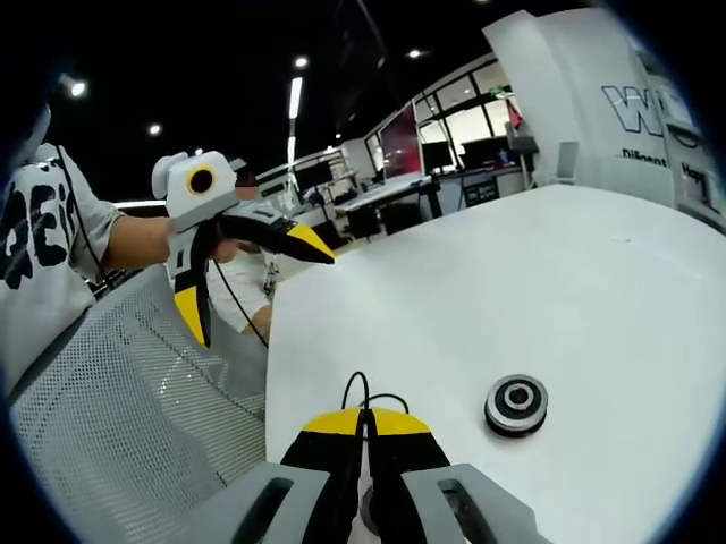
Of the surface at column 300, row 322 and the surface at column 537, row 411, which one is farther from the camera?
The surface at column 300, row 322

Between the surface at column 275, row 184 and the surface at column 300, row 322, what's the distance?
210.5 inches

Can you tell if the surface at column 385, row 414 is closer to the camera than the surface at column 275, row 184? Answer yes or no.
Yes

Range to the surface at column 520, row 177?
75.2 inches

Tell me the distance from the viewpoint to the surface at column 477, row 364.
6.8 inches

